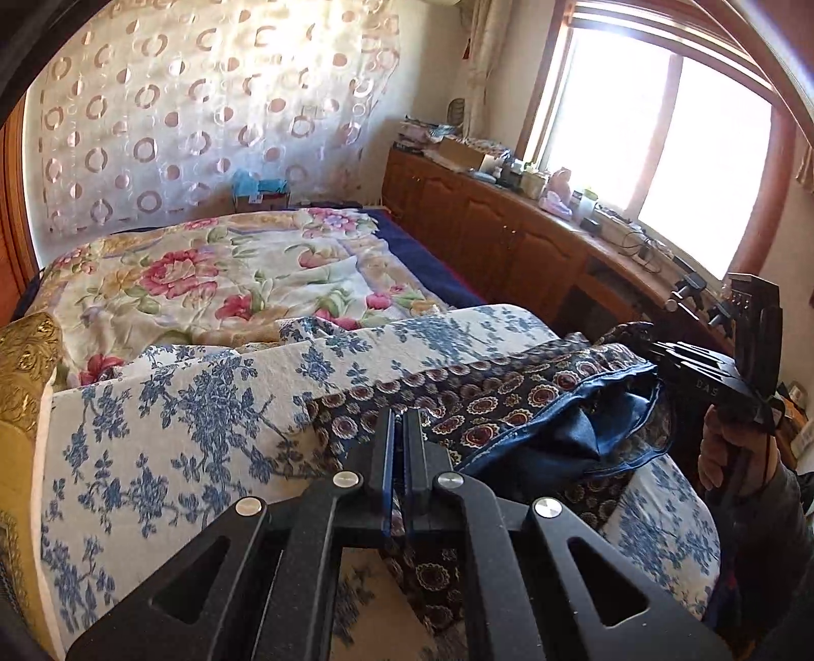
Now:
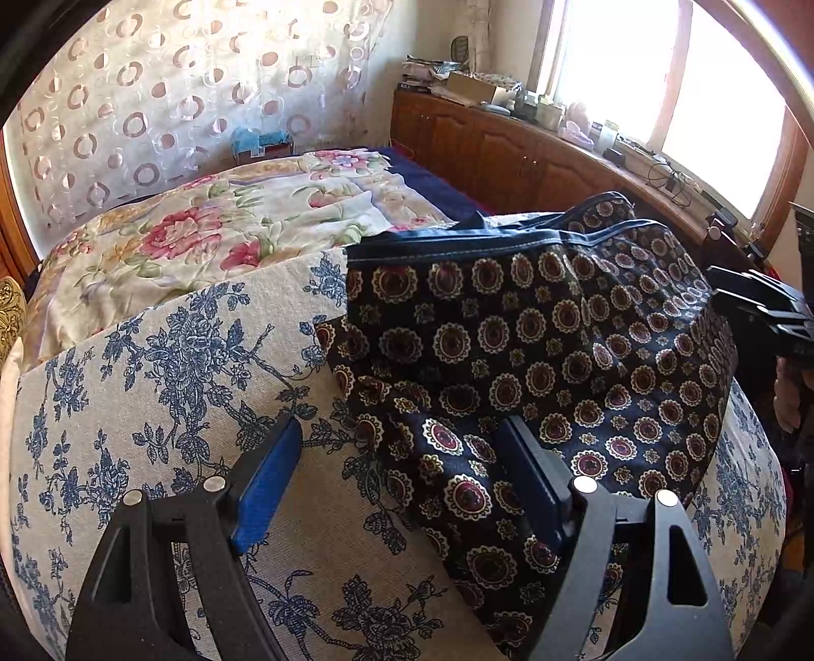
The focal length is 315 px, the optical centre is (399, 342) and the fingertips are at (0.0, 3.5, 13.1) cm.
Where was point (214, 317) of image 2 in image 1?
[231, 383]
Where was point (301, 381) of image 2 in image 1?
[293, 436]
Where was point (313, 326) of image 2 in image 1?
[303, 400]
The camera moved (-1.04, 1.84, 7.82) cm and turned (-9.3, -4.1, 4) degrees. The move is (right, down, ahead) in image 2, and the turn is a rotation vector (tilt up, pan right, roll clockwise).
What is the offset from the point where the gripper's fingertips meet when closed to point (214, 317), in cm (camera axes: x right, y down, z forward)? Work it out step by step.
Match in image 1: (231, 383)
Lens distortion: large, but it mostly cancels out here
Corrected for the turn = (231, 383) rotated by (9.3, 4.1, -4) degrees = (262, 341)
Shift in x = 262 - 214 = 48 px
Pixels from centre = 262 - 399 = -137 px
Depth = (focal length * move right - pixels from centre * move ahead) / shift = (315 * (-1.04) - (-137) * 7.82) / 48 = (-327.6 - (-1071.34)) / 48 = 743.74 / 48 = 15.5 cm
Right of the camera ≈ -10.4 cm
Down from the camera ≈ -1.4 cm
Offset = (right, down, depth) - fingertips = (-10.4, -1.4, 15.5) - (0.0, 3.5, 13.1) = (-10.4, -4.9, 2.4) cm
Would closing now pinch that exact spot? no
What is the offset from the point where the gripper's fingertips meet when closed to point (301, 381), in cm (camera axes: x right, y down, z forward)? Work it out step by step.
Match in image 1: (293, 436)
Lens distortion: too large to triangulate
Depth ≈ 14.1 cm
Right of the camera = (x - centre x) * depth / focal length = (301 - 399) * 14.1 / 315 = -4.4 cm
Down from the camera = (y - centre y) * depth / focal length = (381 - 342) * 14.1 / 315 = 1.7 cm
Offset = (right, down, depth) - fingertips = (-4.4, 1.7, 14.1) - (0.0, 3.5, 13.1) = (-4.4, -1.8, 1.0) cm
Would closing now pinch that exact spot? maybe
